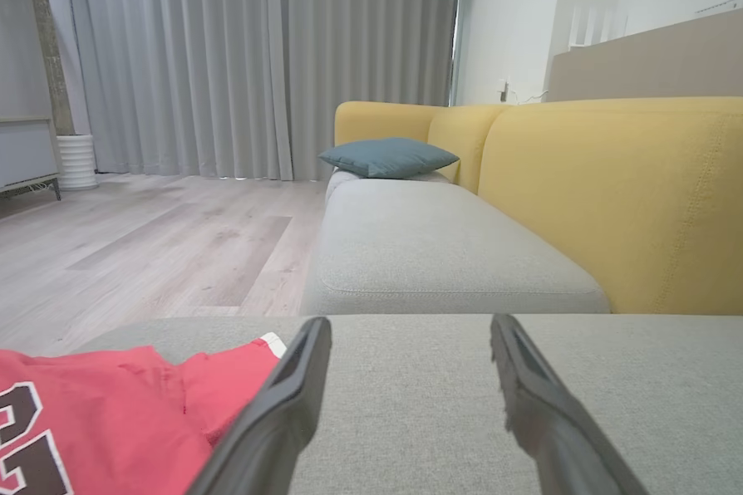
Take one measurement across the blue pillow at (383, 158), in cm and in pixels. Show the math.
True span ≈ 63.7 cm
Edges: (320, 158), (458, 158)
Span in the image = 458 - 320 = 138 px
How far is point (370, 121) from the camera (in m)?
2.733
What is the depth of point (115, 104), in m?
3.239
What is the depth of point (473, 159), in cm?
174.1
